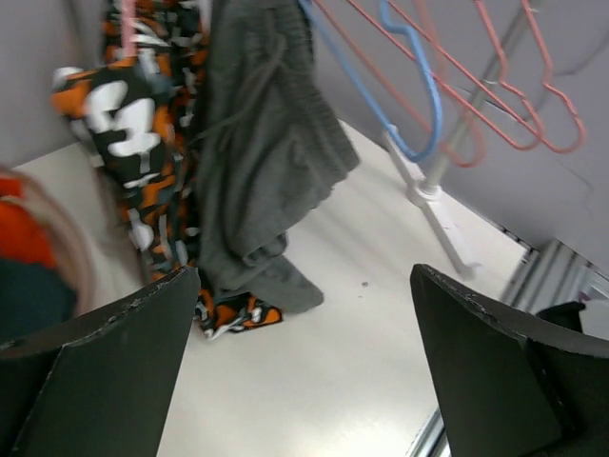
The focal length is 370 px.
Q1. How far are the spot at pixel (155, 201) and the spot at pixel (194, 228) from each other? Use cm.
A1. approx 9.6 centimeters

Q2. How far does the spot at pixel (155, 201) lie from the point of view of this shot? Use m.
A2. Depth: 0.377 meters.

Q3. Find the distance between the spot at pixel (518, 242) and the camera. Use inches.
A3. About 28.6 inches.

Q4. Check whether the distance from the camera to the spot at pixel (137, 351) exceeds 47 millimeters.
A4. Yep.

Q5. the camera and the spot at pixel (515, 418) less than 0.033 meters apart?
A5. Nope.

